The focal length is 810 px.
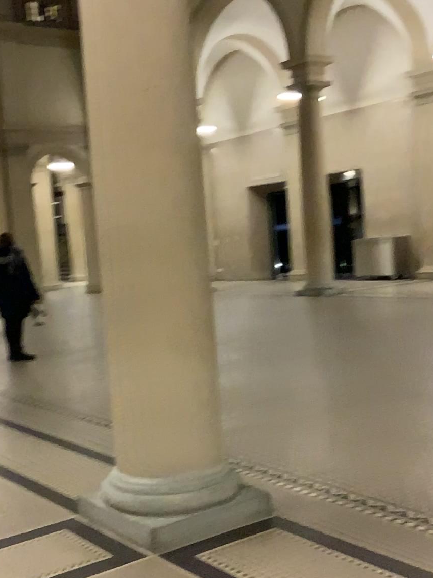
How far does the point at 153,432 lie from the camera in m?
3.82

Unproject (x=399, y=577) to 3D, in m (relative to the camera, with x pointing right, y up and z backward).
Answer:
(0.73, -1.15, -3.26)

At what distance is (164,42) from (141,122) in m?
0.39

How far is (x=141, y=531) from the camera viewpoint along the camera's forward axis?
12.2 feet

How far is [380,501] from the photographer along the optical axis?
415 centimetres

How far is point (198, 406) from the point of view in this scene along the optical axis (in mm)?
3909

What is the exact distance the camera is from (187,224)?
3.81 metres

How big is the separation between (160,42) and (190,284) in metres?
1.14

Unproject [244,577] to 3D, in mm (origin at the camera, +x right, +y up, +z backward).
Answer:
(114, -1190, -3331)

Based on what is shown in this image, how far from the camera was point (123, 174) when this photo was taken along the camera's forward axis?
373 centimetres

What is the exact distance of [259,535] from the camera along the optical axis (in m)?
3.81

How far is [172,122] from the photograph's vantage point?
3.77m

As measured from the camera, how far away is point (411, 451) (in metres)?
4.80

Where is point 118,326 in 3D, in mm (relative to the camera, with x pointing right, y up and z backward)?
(-463, -179, -3811)
